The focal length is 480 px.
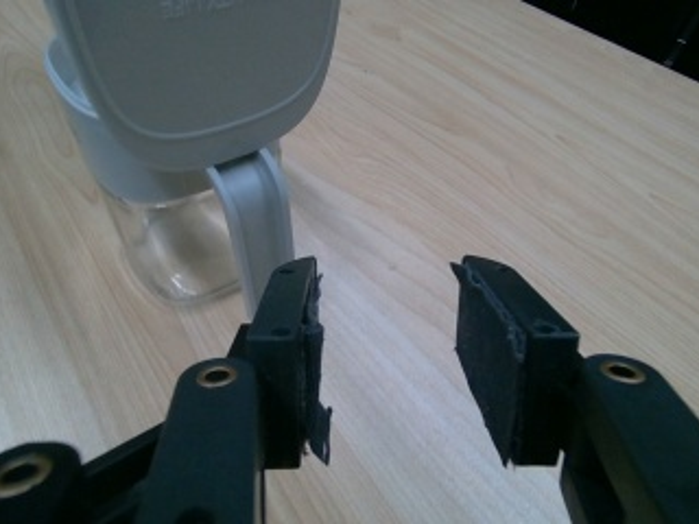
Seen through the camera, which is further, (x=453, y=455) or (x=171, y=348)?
(x=171, y=348)

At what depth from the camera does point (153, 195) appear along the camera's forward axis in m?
0.17

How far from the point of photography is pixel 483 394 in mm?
89

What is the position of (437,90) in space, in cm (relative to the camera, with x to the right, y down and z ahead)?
(7.0, -13.5, 37.4)

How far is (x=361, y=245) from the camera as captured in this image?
10.25 inches

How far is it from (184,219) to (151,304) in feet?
0.18

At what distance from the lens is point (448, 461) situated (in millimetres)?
187

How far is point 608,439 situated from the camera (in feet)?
0.20

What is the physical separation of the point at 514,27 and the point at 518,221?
0.28 metres

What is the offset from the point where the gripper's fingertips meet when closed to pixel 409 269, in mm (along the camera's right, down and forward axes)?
(23, -4, 139)

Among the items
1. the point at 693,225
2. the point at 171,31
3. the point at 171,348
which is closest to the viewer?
the point at 171,31

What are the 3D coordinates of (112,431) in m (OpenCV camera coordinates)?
(-0.094, 0.067, 0.186)

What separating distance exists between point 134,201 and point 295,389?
0.423 ft

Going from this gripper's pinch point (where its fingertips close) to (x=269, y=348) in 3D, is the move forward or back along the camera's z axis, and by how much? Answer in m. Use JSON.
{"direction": "back", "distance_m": 0.040}

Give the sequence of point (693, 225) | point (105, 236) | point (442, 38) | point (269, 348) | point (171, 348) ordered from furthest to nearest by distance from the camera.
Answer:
point (442, 38) > point (693, 225) > point (105, 236) > point (171, 348) > point (269, 348)

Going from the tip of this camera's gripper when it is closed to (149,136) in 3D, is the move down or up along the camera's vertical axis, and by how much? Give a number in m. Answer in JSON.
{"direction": "up", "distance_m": 0.045}

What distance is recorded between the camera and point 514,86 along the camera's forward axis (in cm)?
38.7

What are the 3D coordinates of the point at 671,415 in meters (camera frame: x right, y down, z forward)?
(0.041, 0.020, 0.060)

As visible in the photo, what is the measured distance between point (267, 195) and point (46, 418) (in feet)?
0.42

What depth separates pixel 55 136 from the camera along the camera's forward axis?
0.31 m

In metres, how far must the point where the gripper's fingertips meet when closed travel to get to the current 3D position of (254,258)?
0.07

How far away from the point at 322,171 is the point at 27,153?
0.18m

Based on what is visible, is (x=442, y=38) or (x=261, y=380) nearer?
(x=261, y=380)

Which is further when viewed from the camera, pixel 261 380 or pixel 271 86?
pixel 271 86

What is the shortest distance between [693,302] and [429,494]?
0.592 feet

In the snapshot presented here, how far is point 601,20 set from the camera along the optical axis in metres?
1.71

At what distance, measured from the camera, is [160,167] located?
145 mm
